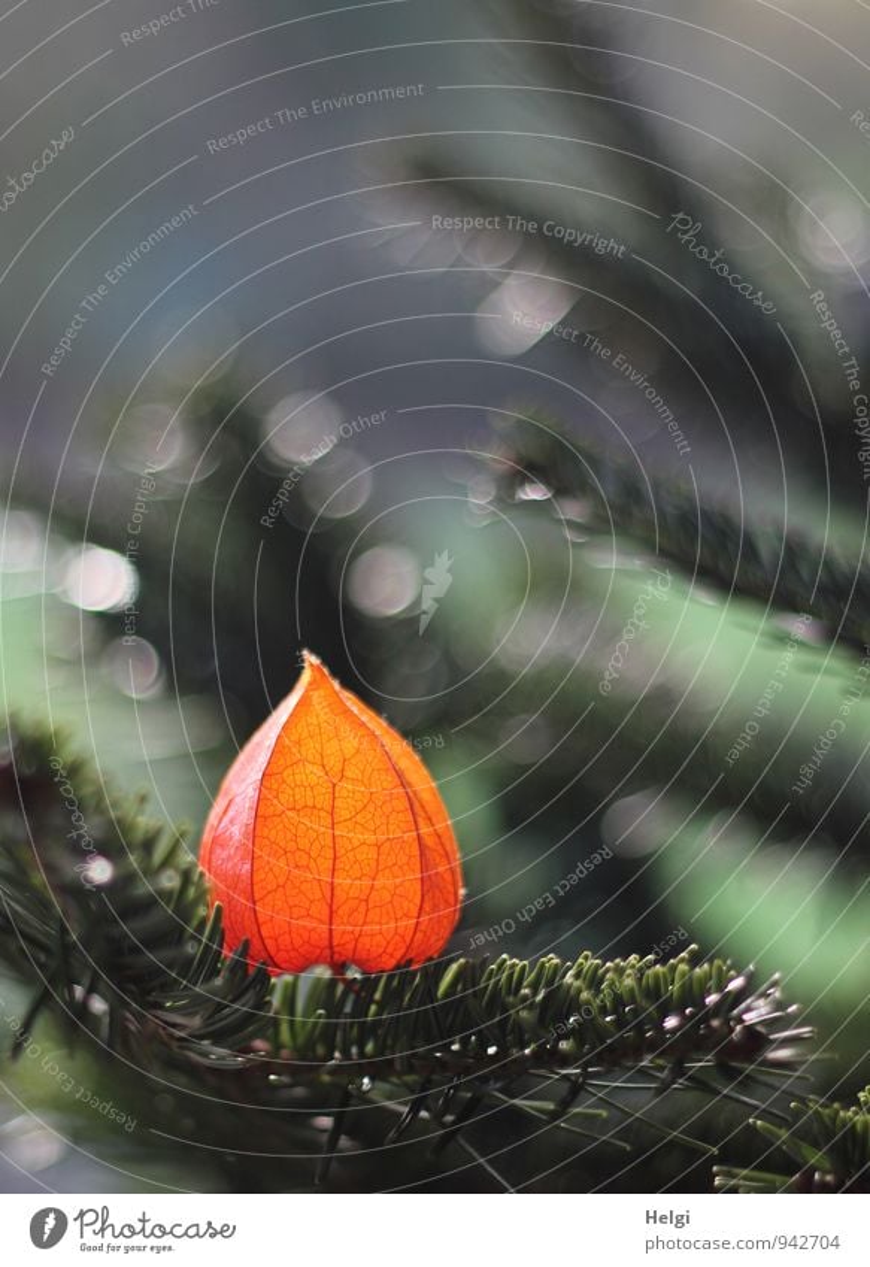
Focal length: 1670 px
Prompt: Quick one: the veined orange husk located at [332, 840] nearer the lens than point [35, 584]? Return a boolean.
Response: true

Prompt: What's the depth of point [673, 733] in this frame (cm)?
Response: Roughly 33.3cm from the viewpoint.

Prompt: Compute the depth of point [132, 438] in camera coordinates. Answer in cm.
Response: Around 37.0cm.

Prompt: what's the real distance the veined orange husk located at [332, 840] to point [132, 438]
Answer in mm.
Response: roughly 151mm

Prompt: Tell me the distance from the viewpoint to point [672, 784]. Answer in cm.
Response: About 33.2cm from the camera.

